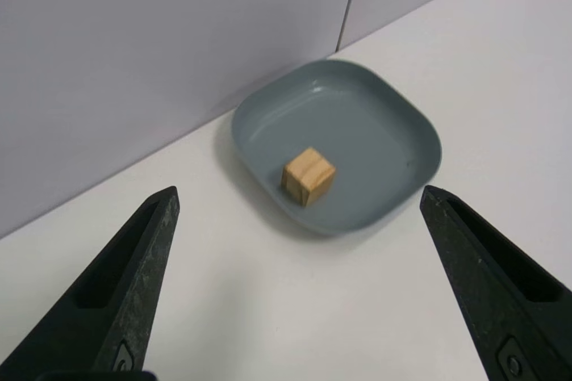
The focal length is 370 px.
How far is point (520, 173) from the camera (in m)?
0.283
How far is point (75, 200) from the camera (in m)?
0.261
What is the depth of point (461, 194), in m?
0.273
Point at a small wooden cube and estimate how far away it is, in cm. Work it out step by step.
Position in the image: (308, 175)
Edges: (290, 195), (325, 158)
Size in pixels = √((325 − 290)² + (195 − 158)²) = 51 px
True size ≈ 3.4 cm
Depth = focal length × true size ÷ size in pixels = 370 × 3.4 ÷ 51 = 24.7 cm
